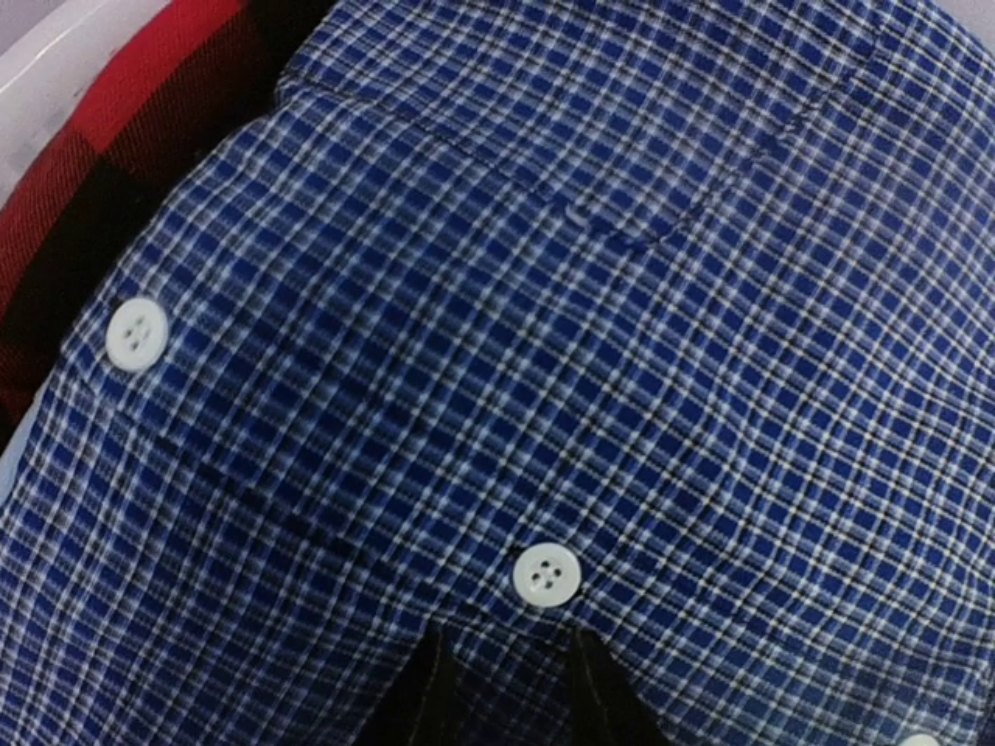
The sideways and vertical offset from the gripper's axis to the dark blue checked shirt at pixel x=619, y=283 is 2 cm right and 6 cm up.
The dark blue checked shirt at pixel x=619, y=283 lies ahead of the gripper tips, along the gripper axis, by 4 cm.
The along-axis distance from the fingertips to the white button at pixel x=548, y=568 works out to 1 cm.
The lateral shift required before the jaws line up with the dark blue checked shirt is 2 cm right.
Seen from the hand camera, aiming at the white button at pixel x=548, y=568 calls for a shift up.
